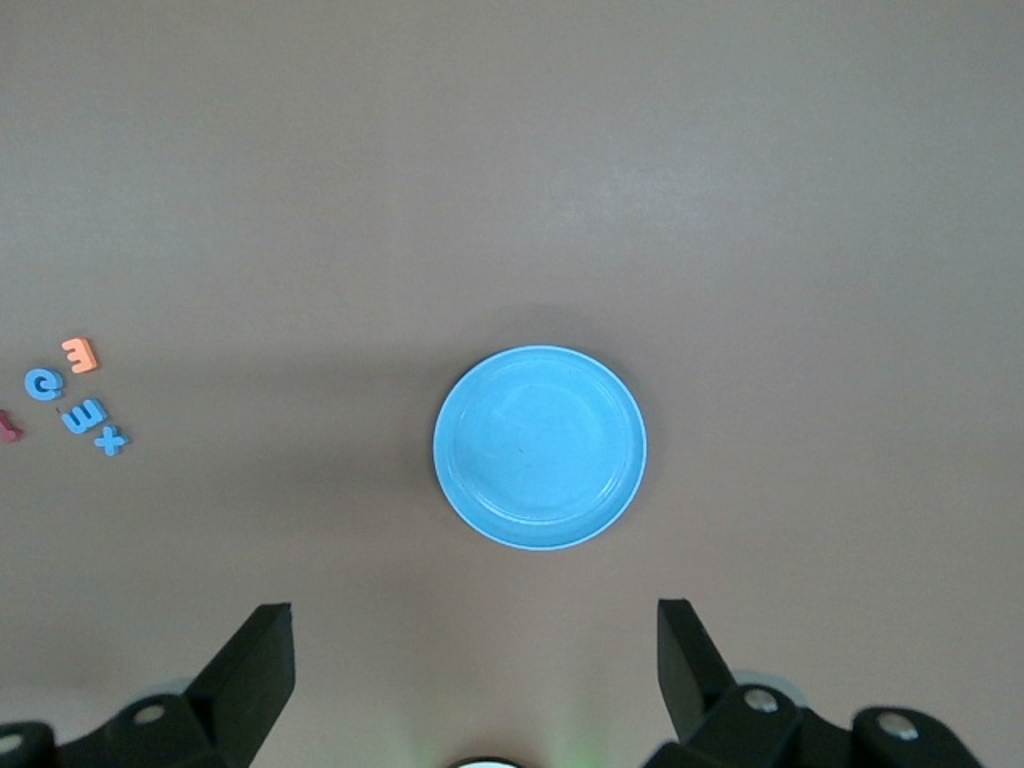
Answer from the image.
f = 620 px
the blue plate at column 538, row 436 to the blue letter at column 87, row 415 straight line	0.441 metres
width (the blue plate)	0.196 metres
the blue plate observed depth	0.594 metres
